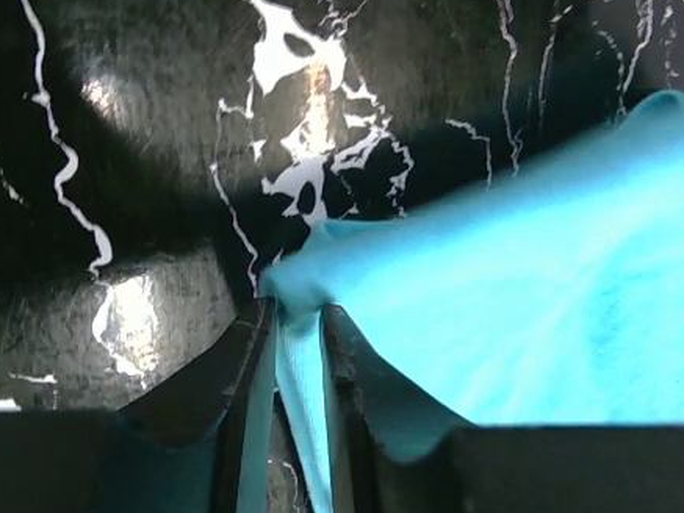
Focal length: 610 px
<question>distance from camera to the spot at <72, 32>?
(A) 12.8 centimetres
(B) 21.2 centimetres
(C) 35.0 centimetres
(D) 58.0 centimetres</question>
<answer>(A)</answer>
<question>Could you check which is nearer to the camera, the spot at <520, 74> or the spot at <35, 24>?
(A) the spot at <520, 74>
(B) the spot at <35, 24></question>
<answer>(B)</answer>
<question>Camera-to-spot at <457, 0> range?
(A) 17.9 centimetres
(B) 11.0 centimetres
(C) 29.4 centimetres
(D) 48.1 centimetres</question>
<answer>(A)</answer>
<question>What is the depth value of the spot at <490, 255>?
(A) 19.1 centimetres
(B) 31.7 centimetres
(C) 11.5 centimetres</question>
<answer>(A)</answer>
<question>How far is the spot at <581, 147> from me, looking through this camera?
(A) 21.0 centimetres
(B) 10.8 centimetres</question>
<answer>(A)</answer>
<question>The spot at <90, 175> is how far from the camera?
(A) 26.5 centimetres
(B) 49.4 centimetres
(C) 14.2 centimetres
(D) 92.4 centimetres</question>
<answer>(C)</answer>
